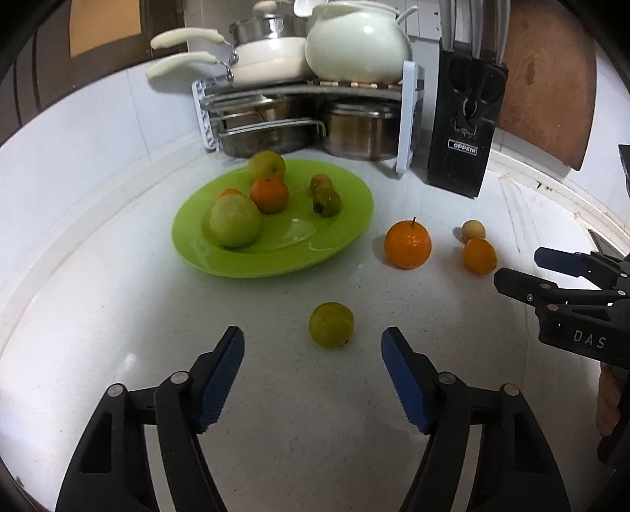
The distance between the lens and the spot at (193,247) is 0.21 m.
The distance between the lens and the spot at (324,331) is 0.14 m.
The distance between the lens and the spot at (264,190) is 0.24 m.
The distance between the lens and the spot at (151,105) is 0.30 m.
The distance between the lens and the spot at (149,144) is 0.34 m.
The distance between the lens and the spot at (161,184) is 0.38 m.
